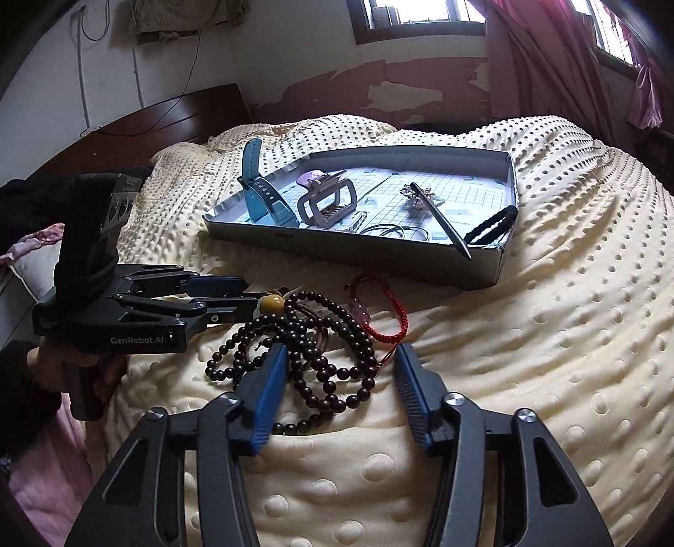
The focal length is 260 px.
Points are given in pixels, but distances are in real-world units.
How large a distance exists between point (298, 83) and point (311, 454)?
1646 mm

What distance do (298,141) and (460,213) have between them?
47.8 cm

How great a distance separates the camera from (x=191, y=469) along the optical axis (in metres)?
0.081

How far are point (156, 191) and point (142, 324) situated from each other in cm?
72.6

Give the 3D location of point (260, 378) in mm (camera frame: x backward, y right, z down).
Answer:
(-90, -29, 36)

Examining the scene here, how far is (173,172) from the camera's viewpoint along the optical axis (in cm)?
65.9

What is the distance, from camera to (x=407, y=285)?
0.155 metres

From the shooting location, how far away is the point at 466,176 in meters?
0.280

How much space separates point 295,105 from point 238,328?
5.151ft

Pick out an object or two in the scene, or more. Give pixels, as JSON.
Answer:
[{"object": "dark bead necklace", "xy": [311, 358]}, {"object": "red string bracelet", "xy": [385, 312]}]

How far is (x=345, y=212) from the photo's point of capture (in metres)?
0.261

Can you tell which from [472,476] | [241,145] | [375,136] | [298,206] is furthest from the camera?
[241,145]

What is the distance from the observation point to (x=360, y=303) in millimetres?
152

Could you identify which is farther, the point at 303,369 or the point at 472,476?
the point at 303,369

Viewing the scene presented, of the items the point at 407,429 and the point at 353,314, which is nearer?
the point at 407,429

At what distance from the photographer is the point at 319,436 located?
85mm

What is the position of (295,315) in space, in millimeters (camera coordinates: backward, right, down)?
(-148, -25, 18)

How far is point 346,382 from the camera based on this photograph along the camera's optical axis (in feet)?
0.361
